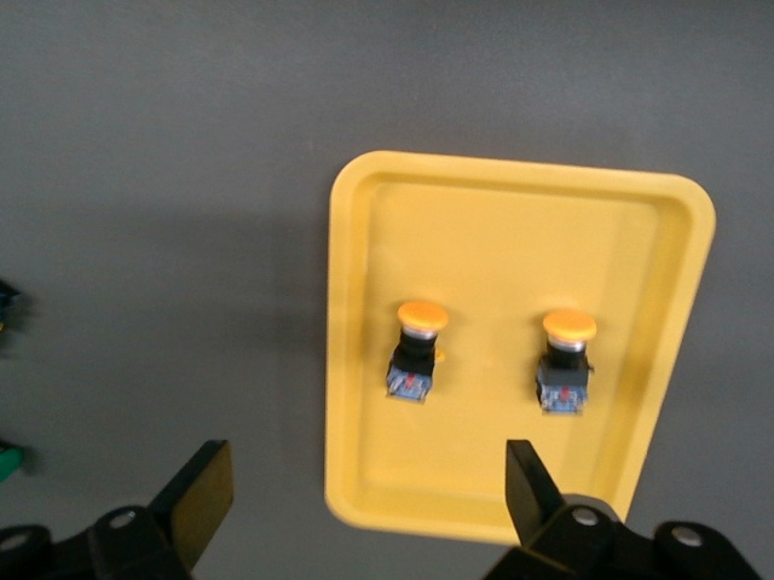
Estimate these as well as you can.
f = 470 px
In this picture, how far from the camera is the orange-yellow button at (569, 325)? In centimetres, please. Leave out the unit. 35
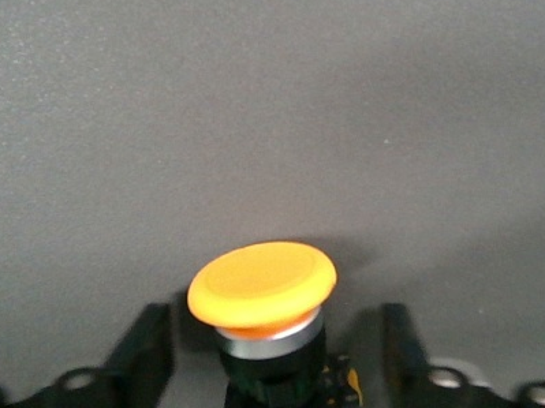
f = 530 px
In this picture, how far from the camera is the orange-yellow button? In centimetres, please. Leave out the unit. 13
